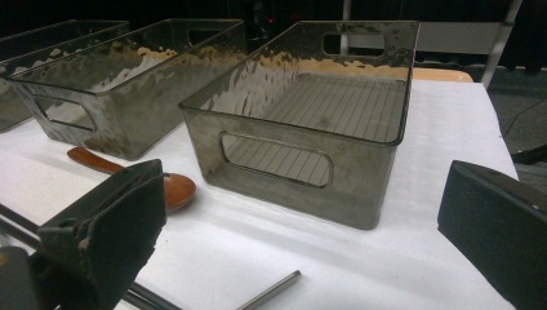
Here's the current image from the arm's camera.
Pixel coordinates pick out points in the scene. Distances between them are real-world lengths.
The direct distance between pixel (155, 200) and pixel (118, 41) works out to 41.0 cm.
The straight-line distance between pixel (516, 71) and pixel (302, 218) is 227.3 cm.
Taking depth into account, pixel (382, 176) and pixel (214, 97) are 15.5 cm apart.
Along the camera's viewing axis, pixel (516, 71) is 178.2 cm out.
